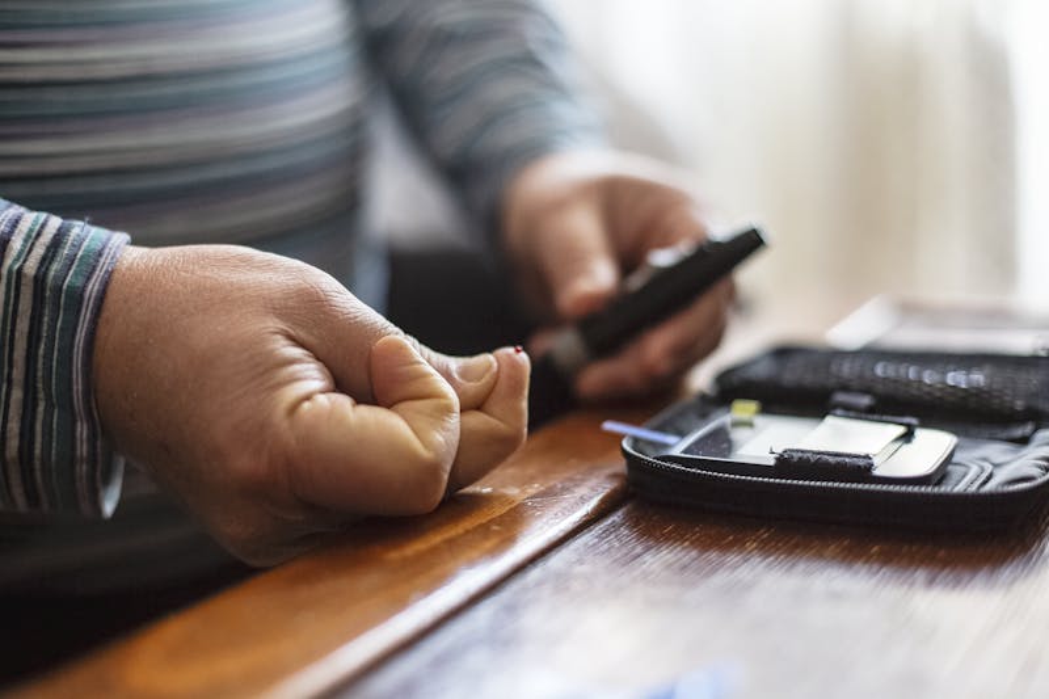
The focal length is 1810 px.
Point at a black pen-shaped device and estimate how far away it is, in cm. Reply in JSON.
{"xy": [631, 316], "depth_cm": 67.4}
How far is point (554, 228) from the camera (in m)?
0.755
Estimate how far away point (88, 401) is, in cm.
51.3
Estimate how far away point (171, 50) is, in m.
0.707
